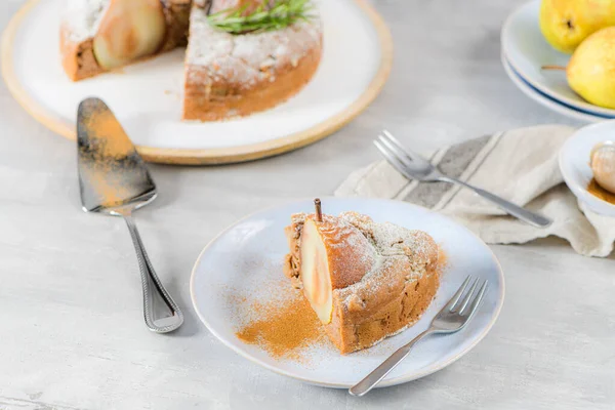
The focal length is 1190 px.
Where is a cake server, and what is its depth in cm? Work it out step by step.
Pixel: (120, 197)
Endpoints: (87, 98), (169, 330)
Size in pixels = √((169 − 87)² + (330 − 98)²) = 246 px
Physical size ≈ 18.0 cm
Depth = focal length × physical size / size in pixels = 1190 × 18.0 / 246 = 87.1 cm
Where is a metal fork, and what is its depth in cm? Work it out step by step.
Pixel: (434, 173)
Endpoints: (374, 142), (548, 224)
Size in pixels = √((548 − 374)² + (224 − 142)²) = 192 px
Physical size ≈ 14.4 cm
Depth = focal length × physical size / size in pixels = 1190 × 14.4 / 192 = 89.2 cm
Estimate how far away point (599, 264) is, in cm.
80.5
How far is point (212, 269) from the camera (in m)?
0.755
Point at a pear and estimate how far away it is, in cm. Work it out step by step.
Pixel: (331, 260)
Endpoints: (321, 321), (338, 217)
Size in pixels = √((338 − 321)² + (321 − 217)²) = 105 px
Physical size ≈ 6.3 cm
Depth = focal length × physical size / size in pixels = 1190 × 6.3 / 105 = 71.4 cm
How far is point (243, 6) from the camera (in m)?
0.984
